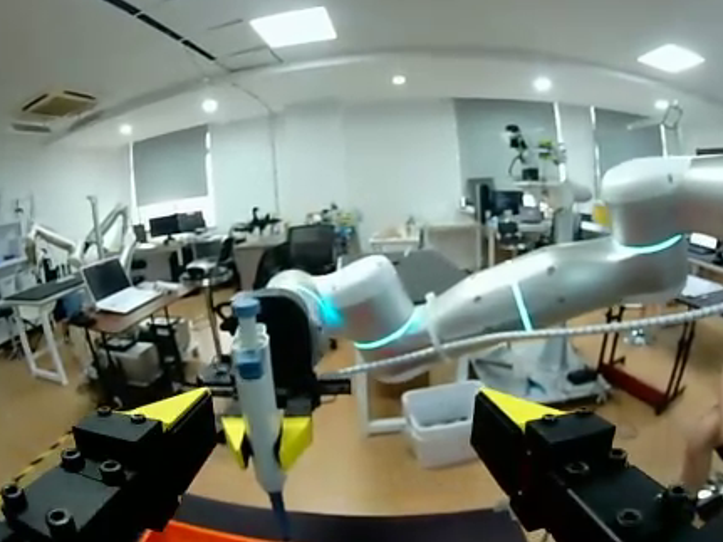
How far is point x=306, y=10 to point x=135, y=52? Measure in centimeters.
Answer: ~147.8 centimeters
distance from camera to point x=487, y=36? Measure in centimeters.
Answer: ~258.2 centimeters
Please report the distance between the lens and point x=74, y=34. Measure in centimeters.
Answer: ~142.2 centimeters
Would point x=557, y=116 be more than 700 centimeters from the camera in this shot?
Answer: no
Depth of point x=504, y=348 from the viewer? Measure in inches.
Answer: ~91.5 inches
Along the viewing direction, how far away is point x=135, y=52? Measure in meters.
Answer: ~2.081 meters
